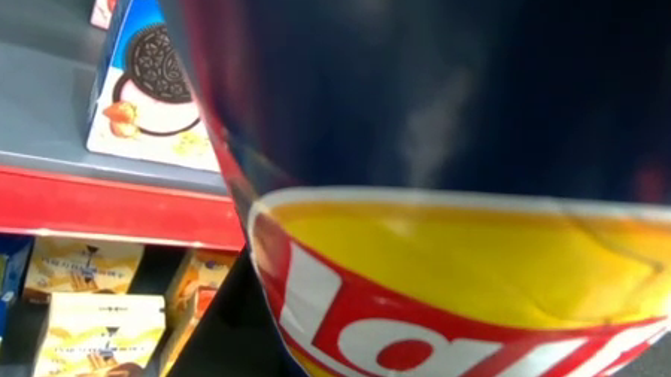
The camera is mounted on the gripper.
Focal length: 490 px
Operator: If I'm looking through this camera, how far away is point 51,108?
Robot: Approx. 35.4 cm.
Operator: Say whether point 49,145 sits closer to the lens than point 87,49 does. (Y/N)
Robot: Y.
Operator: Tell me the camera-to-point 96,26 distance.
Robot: Approx. 44.9 cm.
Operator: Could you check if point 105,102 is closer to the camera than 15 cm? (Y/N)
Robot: N.
